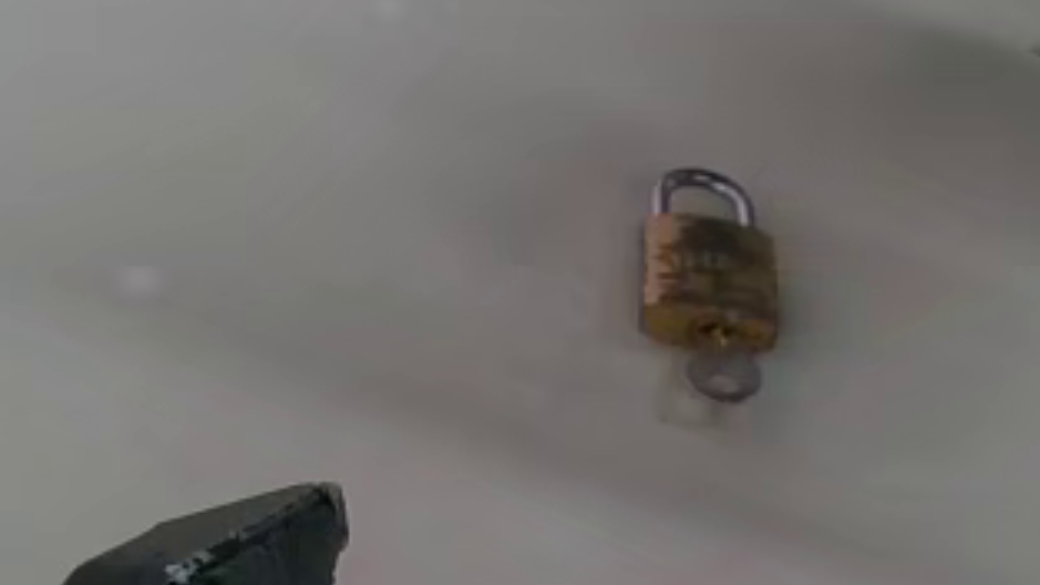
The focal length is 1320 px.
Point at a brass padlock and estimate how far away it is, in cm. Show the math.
Position in the image: (712, 294)
Opposite edges: (642, 284), (775, 284)
Apparent size = 775 - 642 = 133 px
True size ≈ 2.3 cm
Depth = focal length * true size / apparent size = 1320 * 2.3 / 133 = 22.8 cm
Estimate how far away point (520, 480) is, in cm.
18.9
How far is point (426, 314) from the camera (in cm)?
20.7
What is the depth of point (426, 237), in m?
0.218
